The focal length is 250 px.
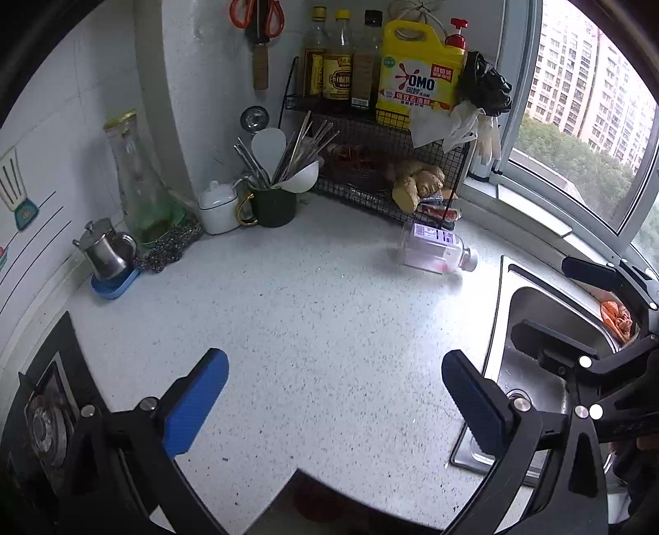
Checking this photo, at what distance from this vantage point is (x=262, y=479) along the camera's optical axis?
199 millimetres

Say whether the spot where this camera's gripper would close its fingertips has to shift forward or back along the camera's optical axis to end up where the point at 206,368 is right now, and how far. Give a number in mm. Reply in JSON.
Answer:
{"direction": "back", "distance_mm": 45}

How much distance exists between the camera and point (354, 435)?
9.43 inches

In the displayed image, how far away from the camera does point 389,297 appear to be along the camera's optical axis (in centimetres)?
36.3

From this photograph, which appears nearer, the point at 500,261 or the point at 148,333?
the point at 148,333

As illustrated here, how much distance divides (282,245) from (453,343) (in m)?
0.31

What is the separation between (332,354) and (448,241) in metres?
0.24

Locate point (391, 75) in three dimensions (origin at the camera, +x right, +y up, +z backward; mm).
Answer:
(96, 332, -312)

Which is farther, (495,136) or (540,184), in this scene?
(540,184)

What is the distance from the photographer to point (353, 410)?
259mm

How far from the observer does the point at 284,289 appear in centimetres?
36.5

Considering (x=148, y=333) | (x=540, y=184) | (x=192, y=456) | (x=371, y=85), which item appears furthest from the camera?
(x=540, y=184)

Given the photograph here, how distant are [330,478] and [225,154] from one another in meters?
0.55

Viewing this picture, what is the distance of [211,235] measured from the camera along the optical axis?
1.430 feet

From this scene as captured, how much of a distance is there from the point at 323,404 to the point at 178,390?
0.22 meters

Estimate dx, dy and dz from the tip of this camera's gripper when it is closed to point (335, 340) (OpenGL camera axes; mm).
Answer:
(3, -48, -186)

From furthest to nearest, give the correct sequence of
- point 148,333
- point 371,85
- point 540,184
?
point 540,184 → point 371,85 → point 148,333

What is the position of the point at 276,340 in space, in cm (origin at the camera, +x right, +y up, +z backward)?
(-7.3, -8.3, -31.2)

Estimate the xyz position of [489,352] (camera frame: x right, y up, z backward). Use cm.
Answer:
(22.4, -11.0, -29.9)

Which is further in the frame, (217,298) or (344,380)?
(217,298)

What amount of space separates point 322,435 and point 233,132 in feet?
1.70

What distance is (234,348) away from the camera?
299 millimetres

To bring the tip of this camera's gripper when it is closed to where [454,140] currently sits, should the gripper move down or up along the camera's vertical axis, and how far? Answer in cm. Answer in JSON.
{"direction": "up", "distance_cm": 23.8}

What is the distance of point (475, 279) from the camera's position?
15.51 inches

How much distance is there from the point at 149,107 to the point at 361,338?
0.57m

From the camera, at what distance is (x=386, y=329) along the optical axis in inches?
12.94

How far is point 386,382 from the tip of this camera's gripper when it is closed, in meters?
0.19
